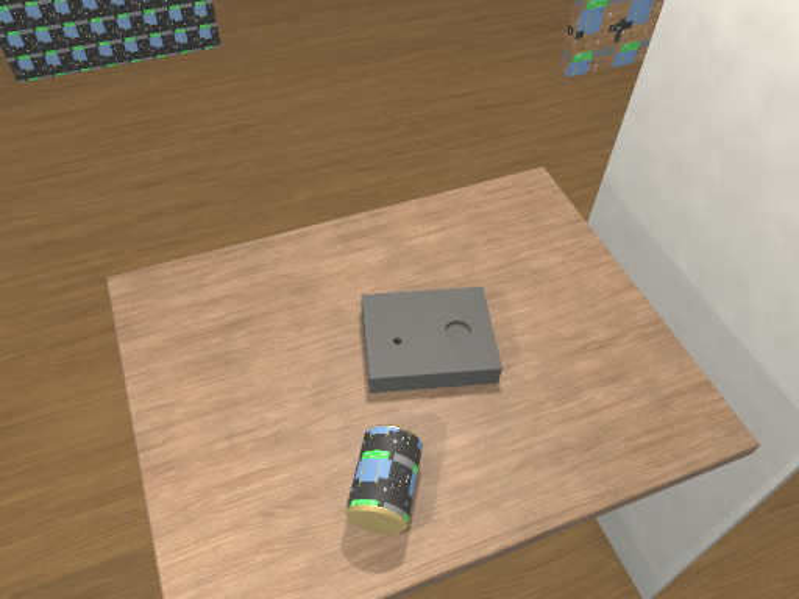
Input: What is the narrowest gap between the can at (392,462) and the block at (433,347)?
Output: 7.9 cm
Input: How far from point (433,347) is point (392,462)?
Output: 19.9 cm
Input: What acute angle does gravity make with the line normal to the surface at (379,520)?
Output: 89 deg
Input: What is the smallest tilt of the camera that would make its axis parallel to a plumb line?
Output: 38 deg
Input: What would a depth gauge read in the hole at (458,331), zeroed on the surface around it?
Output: 0.8 cm
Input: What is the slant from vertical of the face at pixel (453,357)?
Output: 90 deg
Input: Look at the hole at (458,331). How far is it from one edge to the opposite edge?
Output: 3.7 cm
